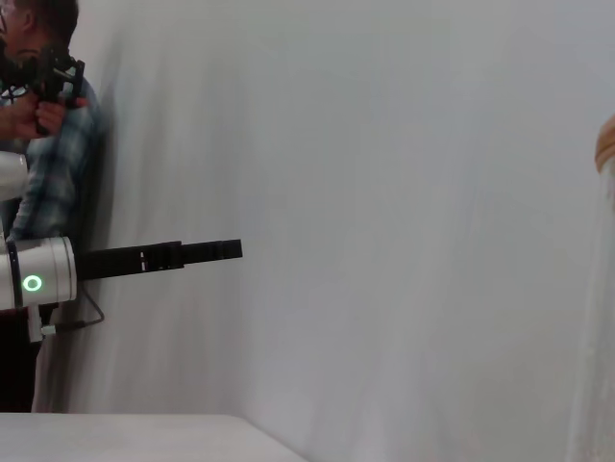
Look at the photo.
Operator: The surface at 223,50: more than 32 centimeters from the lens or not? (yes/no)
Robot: Yes
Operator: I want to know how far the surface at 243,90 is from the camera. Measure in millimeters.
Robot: 703 millimeters
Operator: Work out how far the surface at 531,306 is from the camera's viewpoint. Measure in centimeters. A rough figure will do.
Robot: 38 centimeters
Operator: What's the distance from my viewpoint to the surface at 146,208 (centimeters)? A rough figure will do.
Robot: 88 centimeters
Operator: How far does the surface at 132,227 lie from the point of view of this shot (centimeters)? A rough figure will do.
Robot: 91 centimeters
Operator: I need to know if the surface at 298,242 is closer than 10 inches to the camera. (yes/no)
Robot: No
